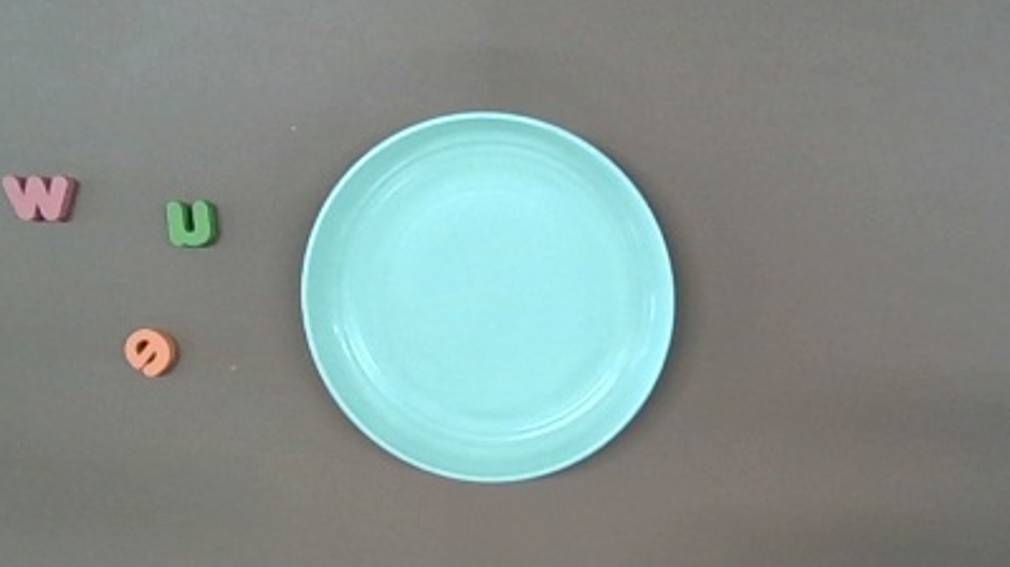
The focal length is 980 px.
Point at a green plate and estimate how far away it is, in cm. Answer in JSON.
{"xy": [487, 299], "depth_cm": 54.2}
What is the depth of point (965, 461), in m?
0.559
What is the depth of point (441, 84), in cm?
52.2
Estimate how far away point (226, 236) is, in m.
0.543
